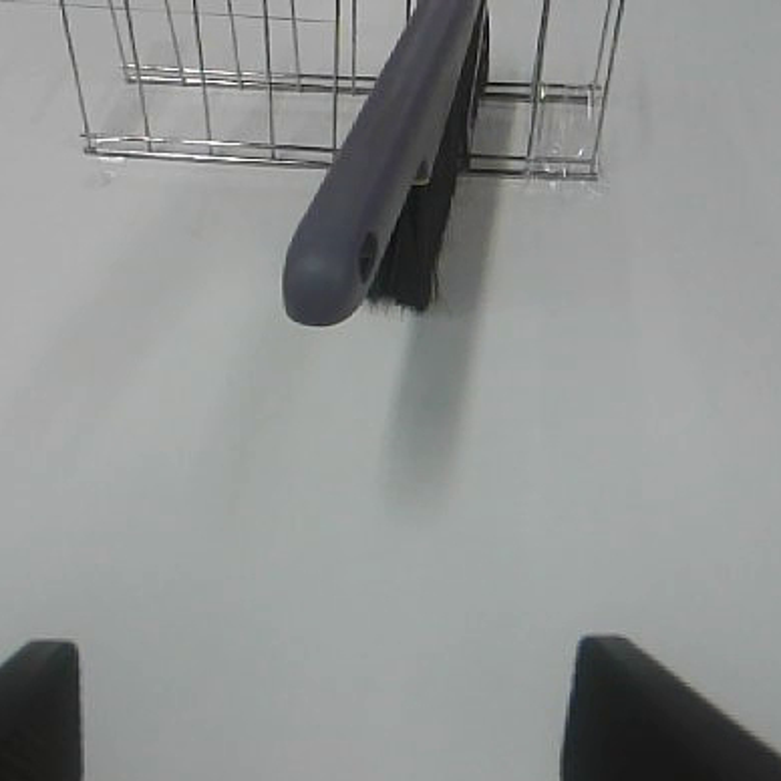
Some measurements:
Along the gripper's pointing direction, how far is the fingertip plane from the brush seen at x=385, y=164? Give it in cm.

About 27.5 cm.

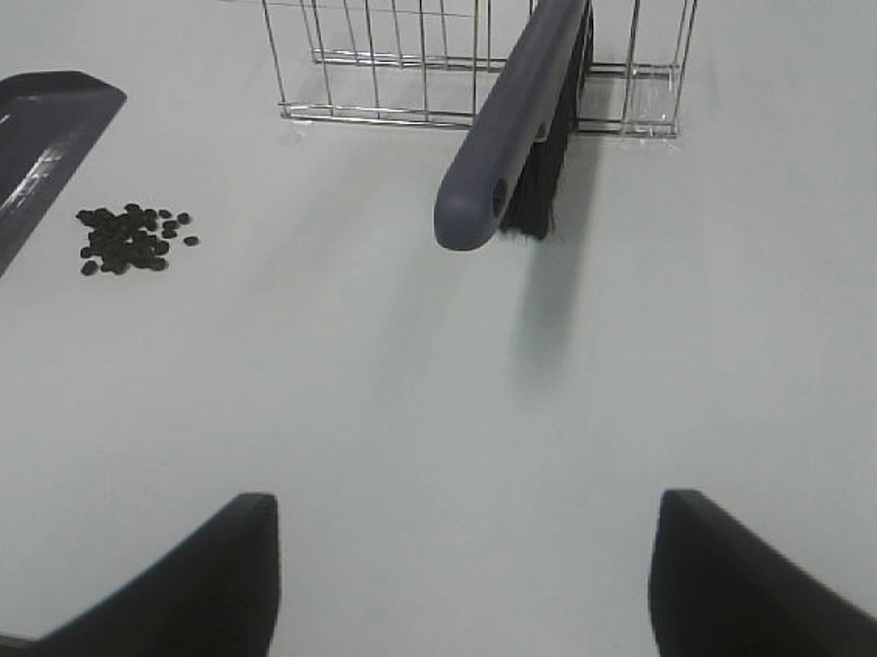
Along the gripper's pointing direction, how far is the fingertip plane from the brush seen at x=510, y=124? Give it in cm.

About 27.4 cm.

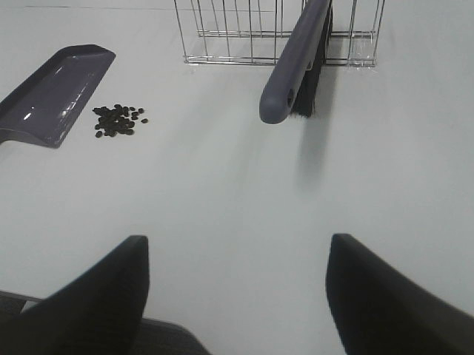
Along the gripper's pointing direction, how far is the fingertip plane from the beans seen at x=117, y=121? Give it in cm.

About 41.3 cm.

